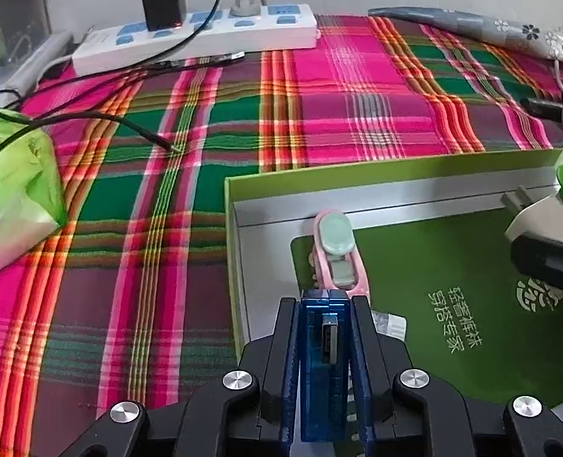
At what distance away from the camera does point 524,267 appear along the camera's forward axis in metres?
0.13

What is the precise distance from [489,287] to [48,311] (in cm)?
22.5

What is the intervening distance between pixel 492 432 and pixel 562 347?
120 millimetres

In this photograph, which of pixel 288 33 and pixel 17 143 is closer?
pixel 17 143

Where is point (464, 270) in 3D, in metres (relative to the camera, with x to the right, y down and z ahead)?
(0.090, 0.022, 0.167)

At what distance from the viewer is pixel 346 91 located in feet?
0.89

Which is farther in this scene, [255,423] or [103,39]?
[103,39]

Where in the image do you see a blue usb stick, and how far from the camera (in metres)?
(320, 374), 0.113 metres

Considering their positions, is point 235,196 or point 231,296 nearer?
point 231,296

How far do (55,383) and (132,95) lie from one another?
9.35 inches

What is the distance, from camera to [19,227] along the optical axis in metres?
0.17

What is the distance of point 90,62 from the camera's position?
309 millimetres

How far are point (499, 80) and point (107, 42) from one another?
0.40m

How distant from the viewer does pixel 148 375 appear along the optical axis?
0.471 ft

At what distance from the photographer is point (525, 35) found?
0.32 meters

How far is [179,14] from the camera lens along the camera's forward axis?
1.017 feet

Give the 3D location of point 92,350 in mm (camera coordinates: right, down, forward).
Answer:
(-90, 57, 150)

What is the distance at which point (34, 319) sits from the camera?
159 millimetres
